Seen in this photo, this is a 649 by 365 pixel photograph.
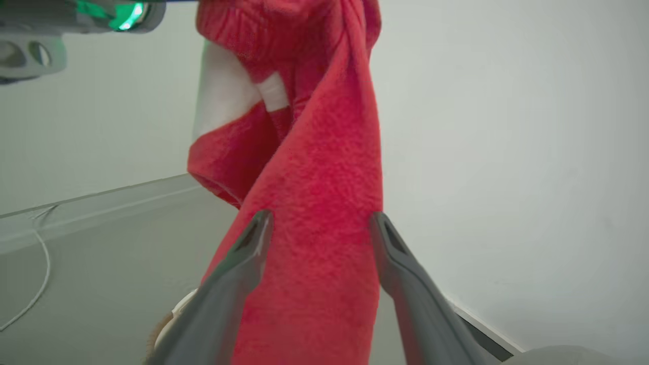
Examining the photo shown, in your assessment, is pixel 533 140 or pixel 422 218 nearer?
pixel 533 140

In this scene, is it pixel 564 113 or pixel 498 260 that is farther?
pixel 498 260

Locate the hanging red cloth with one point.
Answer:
(325, 152)

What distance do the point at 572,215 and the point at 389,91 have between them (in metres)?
0.41

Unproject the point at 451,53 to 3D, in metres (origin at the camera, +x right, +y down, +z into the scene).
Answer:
(0.249, -0.291, 0.476)

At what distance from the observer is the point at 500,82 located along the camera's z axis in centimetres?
44.3

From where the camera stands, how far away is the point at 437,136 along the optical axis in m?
0.51

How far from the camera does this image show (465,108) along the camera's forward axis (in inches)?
18.69

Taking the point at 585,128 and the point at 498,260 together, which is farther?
the point at 498,260

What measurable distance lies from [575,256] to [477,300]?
196 millimetres

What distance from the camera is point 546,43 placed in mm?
405

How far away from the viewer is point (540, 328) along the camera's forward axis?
0.45m

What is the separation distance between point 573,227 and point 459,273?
0.714 feet

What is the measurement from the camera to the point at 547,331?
443mm

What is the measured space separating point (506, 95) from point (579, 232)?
0.27m

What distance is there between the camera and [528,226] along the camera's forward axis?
441mm

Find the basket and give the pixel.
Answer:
(169, 318)

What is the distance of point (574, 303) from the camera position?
41.5 cm

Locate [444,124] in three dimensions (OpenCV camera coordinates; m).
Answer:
(0.243, -0.154, 0.495)
